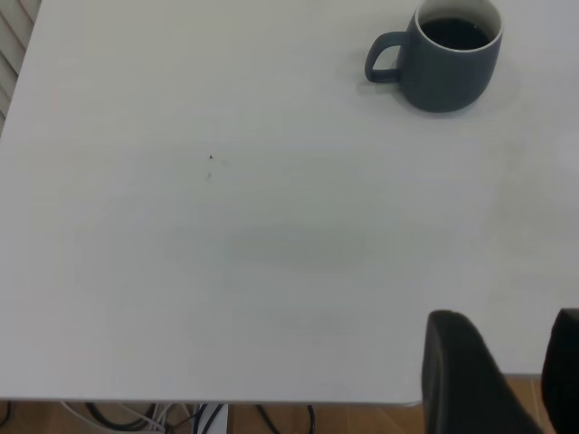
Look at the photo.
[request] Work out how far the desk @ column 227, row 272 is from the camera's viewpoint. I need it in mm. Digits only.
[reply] 504
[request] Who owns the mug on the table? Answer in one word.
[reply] Unknown
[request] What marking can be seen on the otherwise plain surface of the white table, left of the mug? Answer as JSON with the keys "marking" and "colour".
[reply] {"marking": "small specks", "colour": "dark"}
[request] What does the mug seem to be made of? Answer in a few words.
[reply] Glazed ceramic
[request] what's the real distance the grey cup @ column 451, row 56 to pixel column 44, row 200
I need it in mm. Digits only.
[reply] 407
